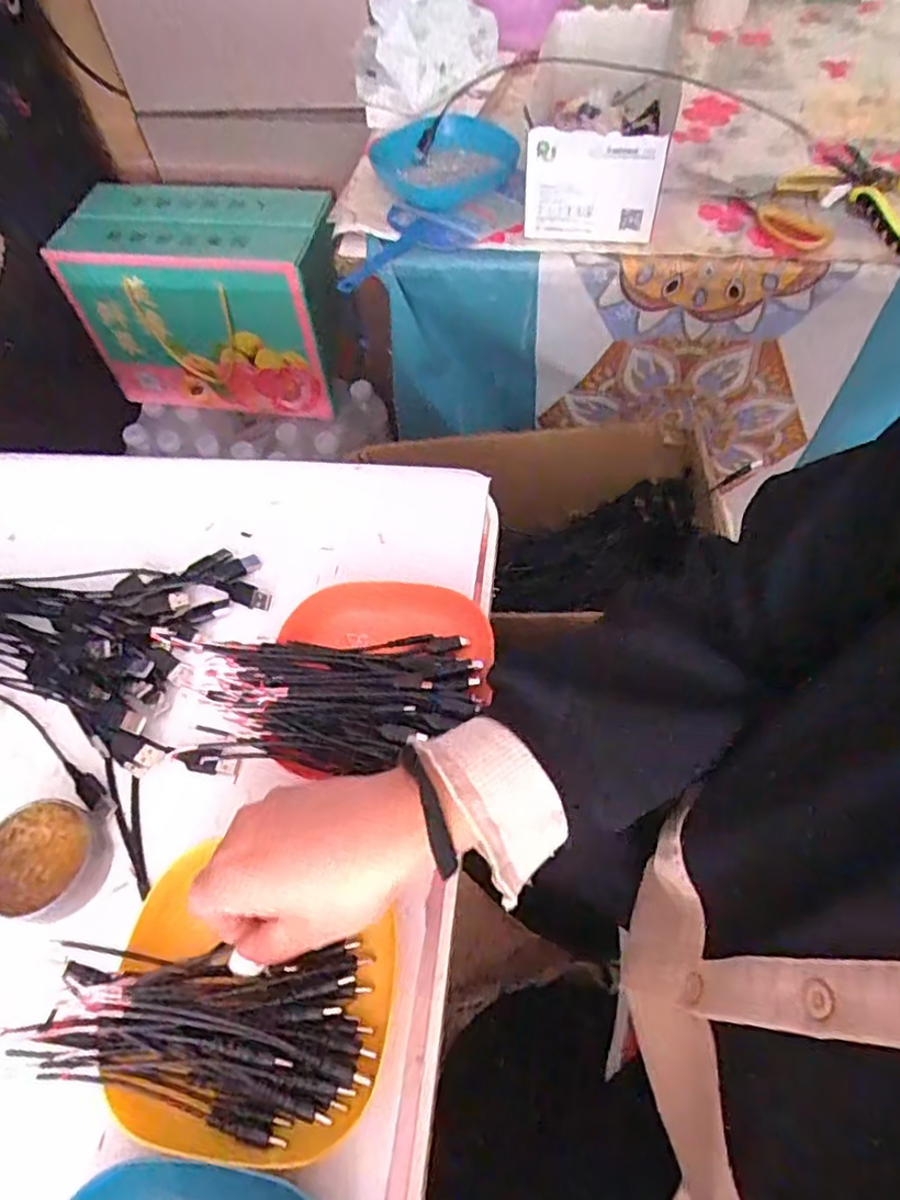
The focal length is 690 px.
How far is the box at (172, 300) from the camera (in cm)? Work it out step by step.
Opposite edges: (42, 256), (334, 256)
Real size ≈ 39.5 cm
Size in pixels = 334 - 42 = 292 px
Depth = focal length · real size / size in pixels = 690 · 39.5 / 292 = 93.3 cm
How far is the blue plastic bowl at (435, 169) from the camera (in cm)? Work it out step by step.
Opposite edges: (368, 156), (519, 156)
Real size ≈ 15.5 cm
Size in pixels = 519 - 368 = 151 px
Depth = focal length · real size / size in pixels = 690 · 15.5 / 151 = 70.8 cm
